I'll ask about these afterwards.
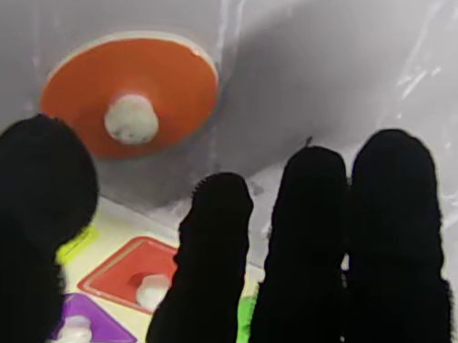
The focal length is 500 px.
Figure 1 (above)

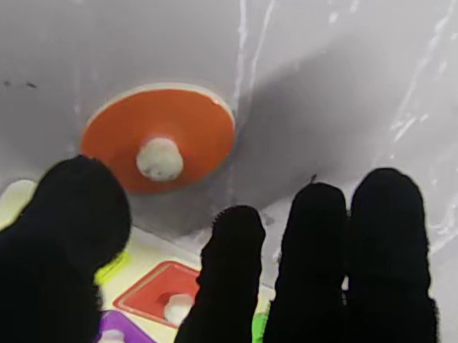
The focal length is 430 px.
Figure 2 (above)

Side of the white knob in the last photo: left.
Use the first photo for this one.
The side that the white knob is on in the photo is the left.
